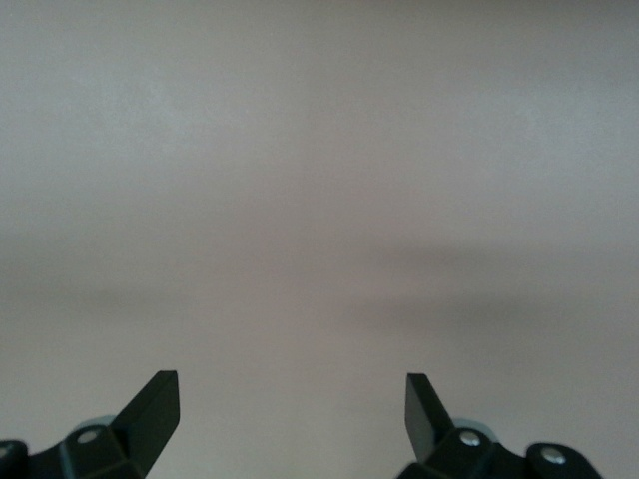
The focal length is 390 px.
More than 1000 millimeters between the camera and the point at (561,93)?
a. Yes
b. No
b
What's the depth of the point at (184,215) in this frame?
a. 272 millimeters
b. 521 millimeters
b
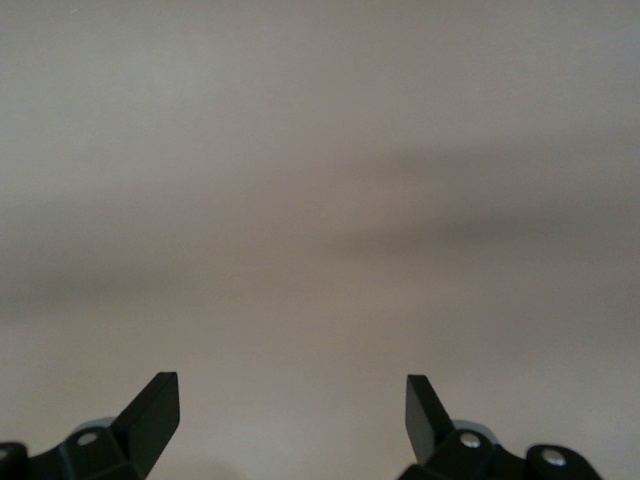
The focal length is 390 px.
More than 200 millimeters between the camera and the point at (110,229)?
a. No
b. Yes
b
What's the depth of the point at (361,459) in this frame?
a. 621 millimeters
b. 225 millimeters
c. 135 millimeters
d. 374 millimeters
a
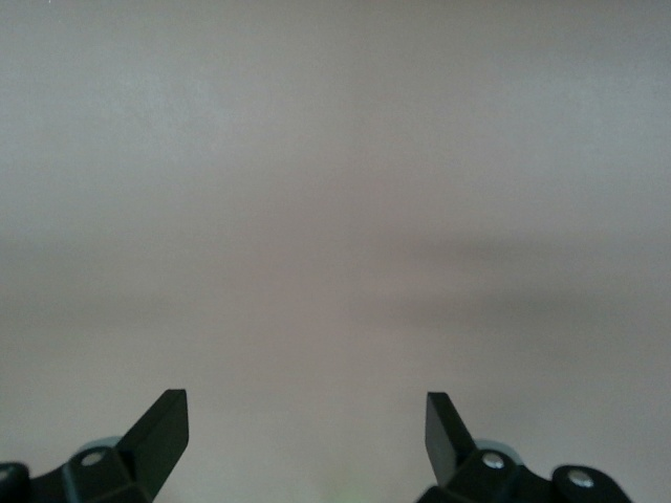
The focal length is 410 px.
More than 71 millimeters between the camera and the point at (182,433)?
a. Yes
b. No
a
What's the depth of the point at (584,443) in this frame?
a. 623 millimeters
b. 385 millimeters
a
